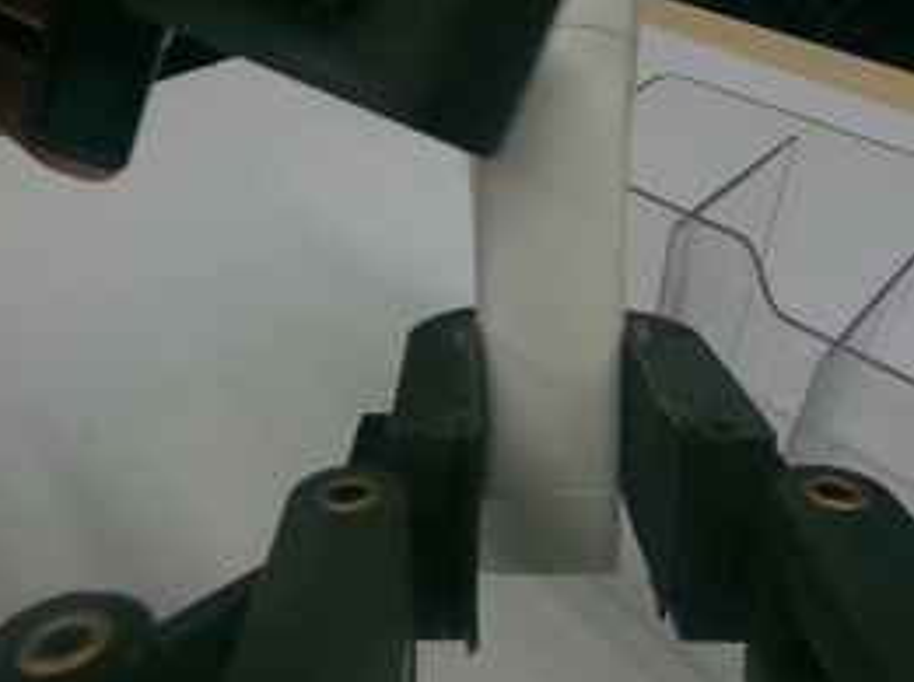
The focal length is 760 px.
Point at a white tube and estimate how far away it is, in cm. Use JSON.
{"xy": [551, 183], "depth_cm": 8.3}
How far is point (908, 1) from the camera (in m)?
1.434
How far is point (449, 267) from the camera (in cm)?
32.3
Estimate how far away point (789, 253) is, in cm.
22.4
